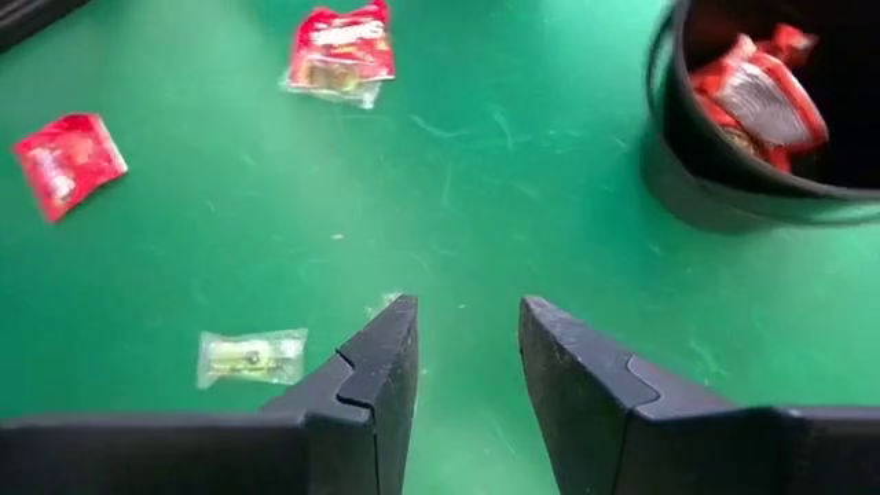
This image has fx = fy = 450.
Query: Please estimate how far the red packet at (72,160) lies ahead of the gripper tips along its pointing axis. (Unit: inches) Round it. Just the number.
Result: 11
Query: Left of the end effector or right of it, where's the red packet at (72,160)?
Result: left
